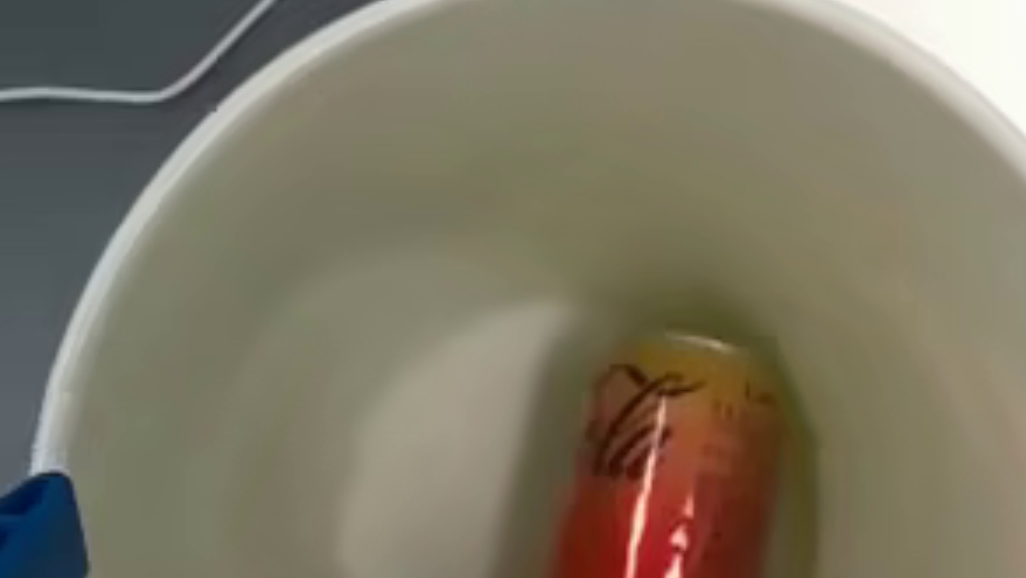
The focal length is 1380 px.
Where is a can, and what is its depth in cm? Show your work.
Location: (674, 537)
Endpoints: (562, 524), (768, 562)
Size in the image = √((768 − 562)² + (562 − 524)²) = 209 px
Real size ≈ 6.1 cm
Distance = focal length × real size / size in the image = 1380 × 6.1 / 209 = 40.3 cm
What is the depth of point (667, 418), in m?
0.390
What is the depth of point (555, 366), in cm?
43.6
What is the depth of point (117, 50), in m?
1.305
